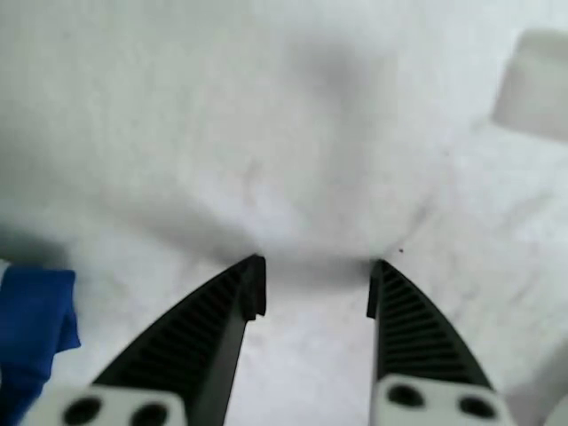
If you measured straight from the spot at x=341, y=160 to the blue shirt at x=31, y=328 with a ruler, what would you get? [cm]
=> 10
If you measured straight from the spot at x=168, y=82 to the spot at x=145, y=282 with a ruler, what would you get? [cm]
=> 7
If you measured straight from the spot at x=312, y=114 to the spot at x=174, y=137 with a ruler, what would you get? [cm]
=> 4
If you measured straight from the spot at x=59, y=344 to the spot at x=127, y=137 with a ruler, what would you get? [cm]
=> 8
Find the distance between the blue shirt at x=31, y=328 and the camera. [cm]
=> 11
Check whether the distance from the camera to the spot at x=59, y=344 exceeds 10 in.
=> no
